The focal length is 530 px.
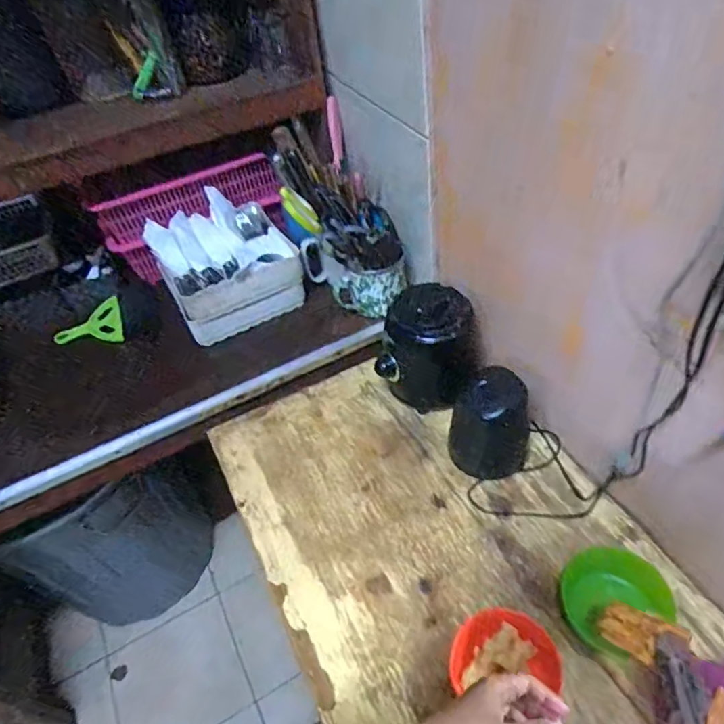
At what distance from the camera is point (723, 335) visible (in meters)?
0.428

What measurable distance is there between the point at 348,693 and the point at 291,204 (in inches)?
24.99

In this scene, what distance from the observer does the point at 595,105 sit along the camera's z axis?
1.558 ft

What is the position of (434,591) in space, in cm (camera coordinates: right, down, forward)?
(9.0, 28.0, 63.1)

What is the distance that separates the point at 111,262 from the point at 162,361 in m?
0.241

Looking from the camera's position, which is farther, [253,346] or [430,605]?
[253,346]

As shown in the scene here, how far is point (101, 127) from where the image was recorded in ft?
3.052

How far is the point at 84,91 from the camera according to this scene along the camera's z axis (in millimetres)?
877

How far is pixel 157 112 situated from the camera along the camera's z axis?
978mm

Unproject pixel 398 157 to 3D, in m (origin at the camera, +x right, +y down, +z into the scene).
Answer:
(0.062, -0.339, 0.895)

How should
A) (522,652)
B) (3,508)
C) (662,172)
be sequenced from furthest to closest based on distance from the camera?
(3,508) → (522,652) → (662,172)

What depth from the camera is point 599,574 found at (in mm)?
591

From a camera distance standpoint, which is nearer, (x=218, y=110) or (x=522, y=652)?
(x=522, y=652)

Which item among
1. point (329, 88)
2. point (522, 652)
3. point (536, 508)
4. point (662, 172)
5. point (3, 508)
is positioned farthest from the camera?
point (329, 88)

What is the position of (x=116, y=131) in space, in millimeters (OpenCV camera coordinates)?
(-416, -391, 954)

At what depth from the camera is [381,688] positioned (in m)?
0.560

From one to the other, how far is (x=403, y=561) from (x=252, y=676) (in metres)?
0.855

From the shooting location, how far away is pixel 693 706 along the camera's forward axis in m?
0.406

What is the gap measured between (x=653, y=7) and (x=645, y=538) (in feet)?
1.836

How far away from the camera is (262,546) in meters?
0.697

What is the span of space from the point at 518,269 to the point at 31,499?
0.753 meters

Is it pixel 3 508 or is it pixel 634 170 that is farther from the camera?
pixel 3 508

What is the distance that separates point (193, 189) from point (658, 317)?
0.853 metres
